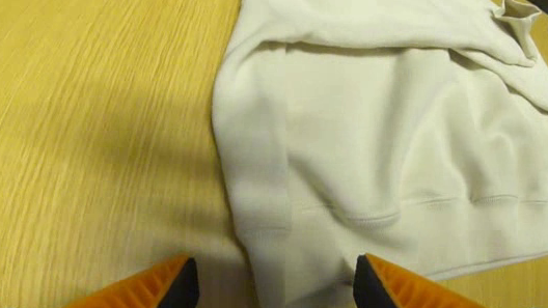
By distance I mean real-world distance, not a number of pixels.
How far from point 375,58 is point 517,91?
0.189 meters

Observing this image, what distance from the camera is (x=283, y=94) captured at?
0.196 metres

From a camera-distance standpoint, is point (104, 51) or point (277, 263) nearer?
point (277, 263)

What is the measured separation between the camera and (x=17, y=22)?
0.559 feet

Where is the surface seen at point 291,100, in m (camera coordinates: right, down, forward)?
(0.010, -0.037, 0.196)

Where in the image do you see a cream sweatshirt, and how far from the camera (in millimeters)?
[389,122], 197 millimeters

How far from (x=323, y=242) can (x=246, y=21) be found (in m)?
0.172

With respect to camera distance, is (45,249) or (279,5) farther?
(279,5)

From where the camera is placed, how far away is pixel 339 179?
17.1 centimetres

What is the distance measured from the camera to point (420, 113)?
20.5 cm

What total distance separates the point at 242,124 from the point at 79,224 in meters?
0.106

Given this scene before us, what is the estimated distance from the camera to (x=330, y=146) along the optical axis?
18.1 centimetres

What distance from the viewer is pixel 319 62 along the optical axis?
218 millimetres

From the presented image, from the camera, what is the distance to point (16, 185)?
136 mm

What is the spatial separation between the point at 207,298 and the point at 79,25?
21.2cm

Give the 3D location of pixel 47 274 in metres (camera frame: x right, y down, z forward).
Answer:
(-0.110, 0.069, 0.124)

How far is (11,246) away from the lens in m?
0.122

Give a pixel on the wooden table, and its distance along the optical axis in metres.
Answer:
[36, 102], 0.158 metres

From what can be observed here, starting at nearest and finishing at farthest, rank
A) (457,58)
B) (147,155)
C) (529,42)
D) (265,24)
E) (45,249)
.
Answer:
1. (45,249)
2. (147,155)
3. (265,24)
4. (457,58)
5. (529,42)
